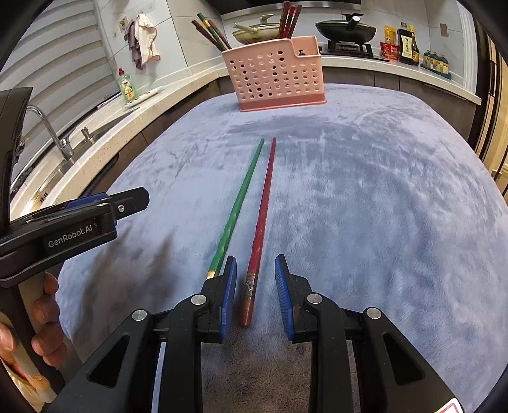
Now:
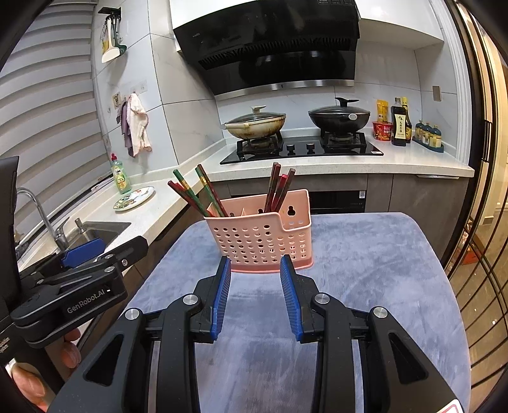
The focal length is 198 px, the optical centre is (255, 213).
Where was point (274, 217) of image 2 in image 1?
[287, 44]
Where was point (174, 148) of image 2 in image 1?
[183, 52]
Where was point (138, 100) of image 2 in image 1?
[146, 18]
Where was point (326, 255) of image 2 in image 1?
[338, 99]
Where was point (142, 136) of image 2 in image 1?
[150, 47]
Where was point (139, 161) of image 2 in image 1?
[146, 72]
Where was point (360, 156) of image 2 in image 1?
[366, 58]
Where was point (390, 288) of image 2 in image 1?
[406, 121]
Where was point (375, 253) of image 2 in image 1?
[386, 103]
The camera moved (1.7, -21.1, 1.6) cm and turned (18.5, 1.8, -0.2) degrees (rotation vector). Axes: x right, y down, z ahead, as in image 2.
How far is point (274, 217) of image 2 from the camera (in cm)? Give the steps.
Match in image 1: (287, 44)
Lens distortion: too large to triangulate
Estimated depth ≈ 31.4 cm
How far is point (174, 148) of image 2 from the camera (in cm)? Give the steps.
Match in image 1: (183, 52)
Lens distortion: too large to triangulate
Estimated depth ≈ 81.5 cm
